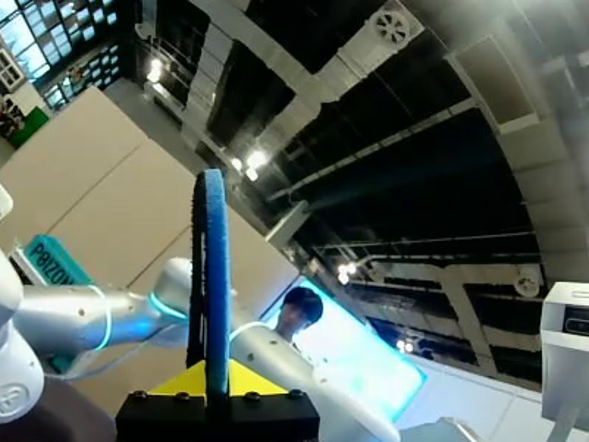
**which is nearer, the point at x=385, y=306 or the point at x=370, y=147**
The point at x=370, y=147 is in front.

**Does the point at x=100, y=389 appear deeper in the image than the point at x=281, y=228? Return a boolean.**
false

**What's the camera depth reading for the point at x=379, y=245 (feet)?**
Around 25.7 ft.

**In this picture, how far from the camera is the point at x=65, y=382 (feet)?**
2.2 ft.

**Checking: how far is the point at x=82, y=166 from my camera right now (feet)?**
6.2 ft from the camera.

